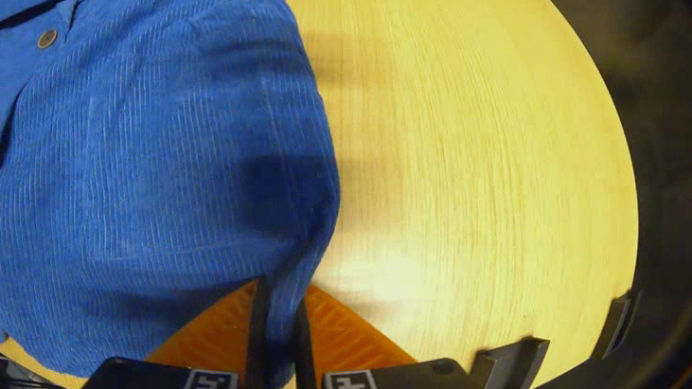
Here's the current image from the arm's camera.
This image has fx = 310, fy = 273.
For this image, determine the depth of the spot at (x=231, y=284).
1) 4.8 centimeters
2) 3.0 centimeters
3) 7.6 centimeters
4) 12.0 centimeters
4)
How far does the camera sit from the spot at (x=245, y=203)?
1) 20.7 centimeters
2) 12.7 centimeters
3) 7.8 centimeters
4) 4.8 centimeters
2)
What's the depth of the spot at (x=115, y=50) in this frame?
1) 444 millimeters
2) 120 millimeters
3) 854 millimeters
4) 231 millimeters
2)
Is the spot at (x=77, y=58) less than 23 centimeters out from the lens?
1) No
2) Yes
2)
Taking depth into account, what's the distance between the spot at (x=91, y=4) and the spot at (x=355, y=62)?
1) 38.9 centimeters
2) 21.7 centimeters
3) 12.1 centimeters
2)
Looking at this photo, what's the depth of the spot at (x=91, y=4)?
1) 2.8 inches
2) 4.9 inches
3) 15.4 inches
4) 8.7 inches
2)
